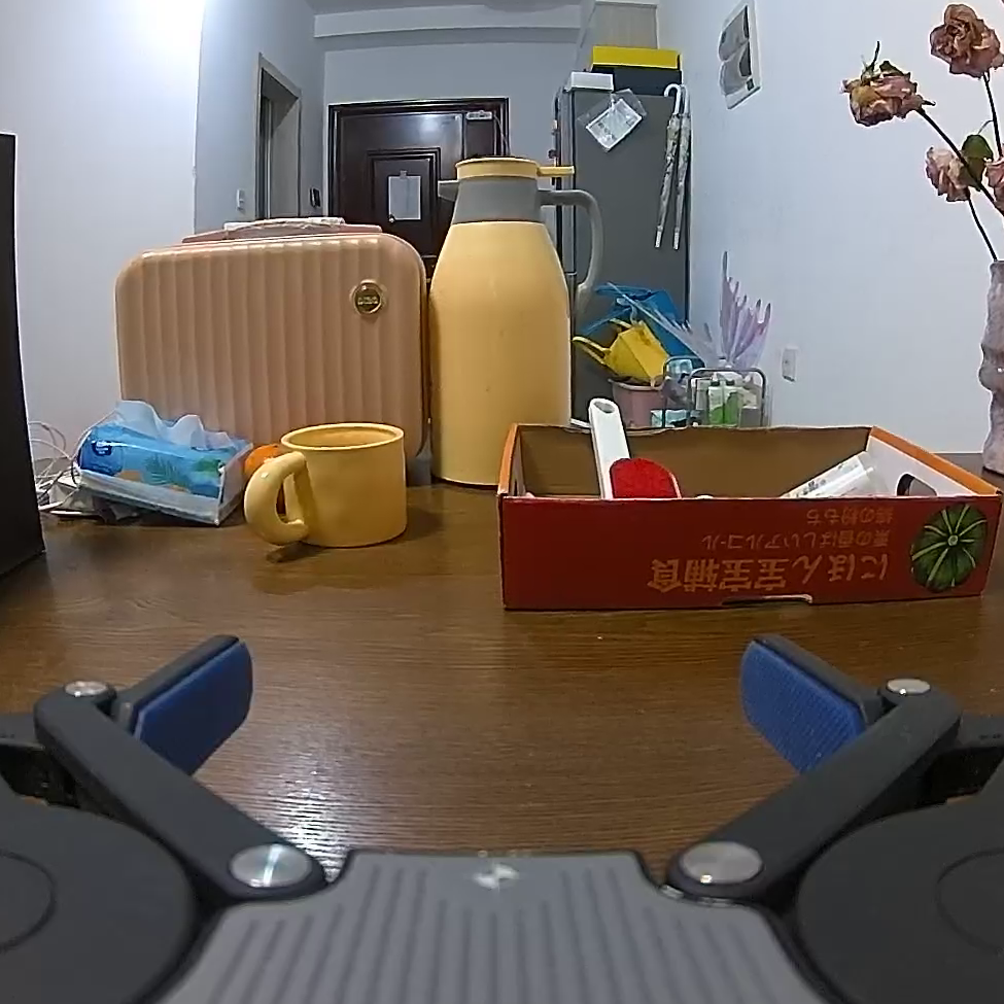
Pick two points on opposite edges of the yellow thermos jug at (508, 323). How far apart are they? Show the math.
Actual size ≈ 13.9 cm
Endpoints: (428, 314), (571, 330)
Size in the image = √((571 − 428)² + (330 − 314)²) = 144 px
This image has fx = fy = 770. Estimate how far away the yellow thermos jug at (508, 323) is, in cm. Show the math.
Distance from the camera = focal length × actual size / size in the image = 770 × 13.9 / 144 = 74.3 cm
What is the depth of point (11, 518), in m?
0.496
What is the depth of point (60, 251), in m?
2.713
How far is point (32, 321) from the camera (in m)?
2.771
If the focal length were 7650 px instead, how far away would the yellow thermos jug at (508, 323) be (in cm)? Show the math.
Distance from the camera = focal length × actual size / size in the image = 7650 × 13.9 / 144 = 738.4 cm
